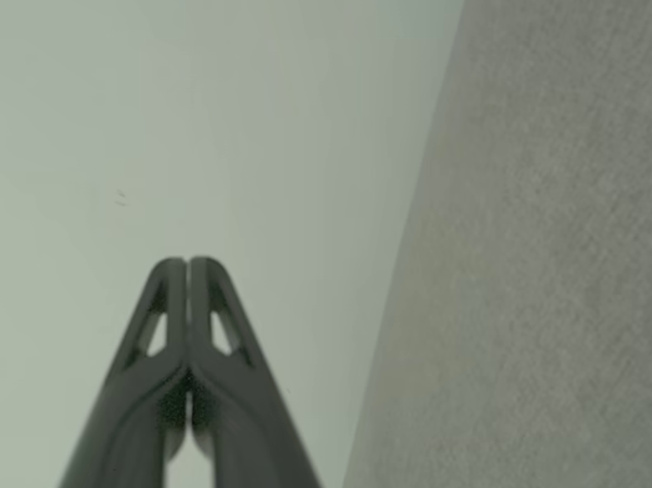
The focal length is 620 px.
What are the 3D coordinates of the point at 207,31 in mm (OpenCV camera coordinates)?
(-104, -190, 531)

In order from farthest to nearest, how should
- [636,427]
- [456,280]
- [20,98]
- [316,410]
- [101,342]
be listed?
[316,410] > [101,342] > [20,98] > [456,280] > [636,427]

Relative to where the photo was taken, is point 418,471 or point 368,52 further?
point 368,52

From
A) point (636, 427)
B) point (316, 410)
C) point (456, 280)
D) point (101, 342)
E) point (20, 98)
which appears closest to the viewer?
point (636, 427)

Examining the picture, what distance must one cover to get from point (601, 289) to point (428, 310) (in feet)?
0.524

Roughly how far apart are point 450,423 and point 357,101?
0.338 meters

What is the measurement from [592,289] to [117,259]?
53.3 centimetres

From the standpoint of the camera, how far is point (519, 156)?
28.2 centimetres

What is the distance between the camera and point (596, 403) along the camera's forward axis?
0.766 feet

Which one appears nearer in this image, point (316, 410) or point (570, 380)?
point (570, 380)

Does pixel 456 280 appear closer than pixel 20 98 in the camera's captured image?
Yes

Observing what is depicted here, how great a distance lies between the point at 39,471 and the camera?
854 mm

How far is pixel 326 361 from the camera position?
0.793 m

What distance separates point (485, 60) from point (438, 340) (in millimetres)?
152

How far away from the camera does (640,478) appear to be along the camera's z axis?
0.214m

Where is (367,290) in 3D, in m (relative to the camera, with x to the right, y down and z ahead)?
(0.044, 0.053, 0.732)

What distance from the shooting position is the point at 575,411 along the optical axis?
0.244m

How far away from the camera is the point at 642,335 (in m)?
0.212

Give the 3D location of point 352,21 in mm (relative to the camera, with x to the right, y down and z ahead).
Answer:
(21, -194, 548)

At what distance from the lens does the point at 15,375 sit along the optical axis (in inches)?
29.10

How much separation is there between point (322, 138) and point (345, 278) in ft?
0.589

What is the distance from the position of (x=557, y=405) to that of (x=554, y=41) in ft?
0.457

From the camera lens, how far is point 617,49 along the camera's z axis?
0.223 meters
